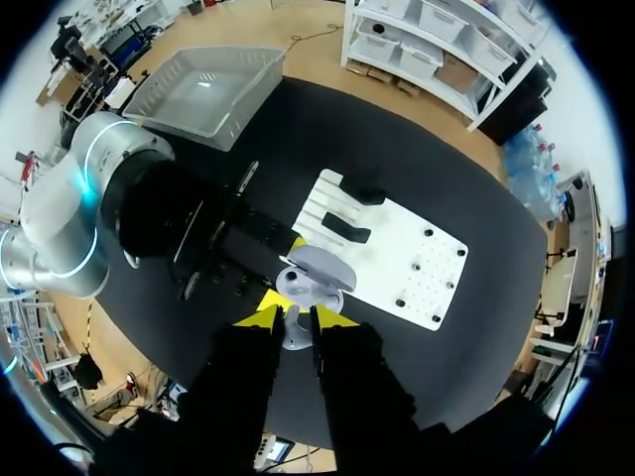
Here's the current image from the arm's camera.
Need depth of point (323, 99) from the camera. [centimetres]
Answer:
around 35.2 centimetres
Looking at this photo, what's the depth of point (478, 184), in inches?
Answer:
around 12.3 inches
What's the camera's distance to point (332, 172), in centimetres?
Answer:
around 31.8 centimetres
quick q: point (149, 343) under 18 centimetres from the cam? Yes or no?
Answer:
no
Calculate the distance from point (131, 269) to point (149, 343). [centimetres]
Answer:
around 15.6 centimetres
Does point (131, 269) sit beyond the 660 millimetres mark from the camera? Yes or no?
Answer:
no
